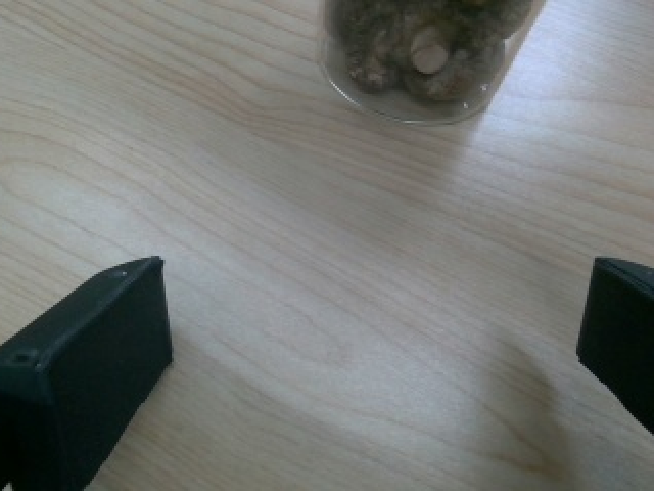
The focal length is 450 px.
| depth at point (150, 219) | 11.4 centimeters |
| distance camera to point (556, 82) | 15.7 centimeters |
| point (612, 399)/point (225, 156) closer to camera | Point (612, 399) |
| measured distance point (409, 213) to point (231, 209) | 4.8 centimeters |
